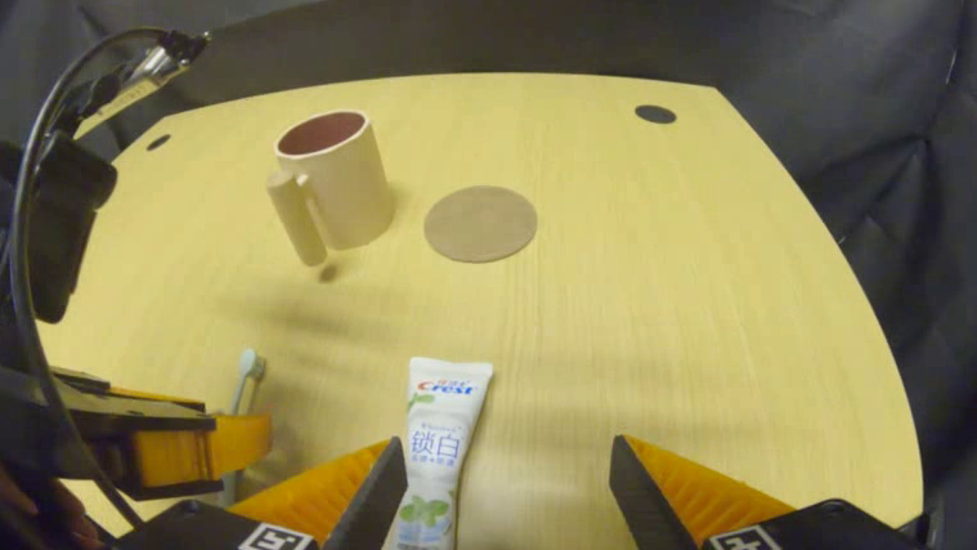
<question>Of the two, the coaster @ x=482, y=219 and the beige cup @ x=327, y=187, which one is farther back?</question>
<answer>coaster</answer>
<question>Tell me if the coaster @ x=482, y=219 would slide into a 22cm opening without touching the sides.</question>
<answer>yes</answer>
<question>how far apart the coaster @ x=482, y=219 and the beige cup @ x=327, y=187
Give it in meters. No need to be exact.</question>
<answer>0.13</answer>
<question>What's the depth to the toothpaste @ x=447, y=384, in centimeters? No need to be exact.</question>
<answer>22</answer>
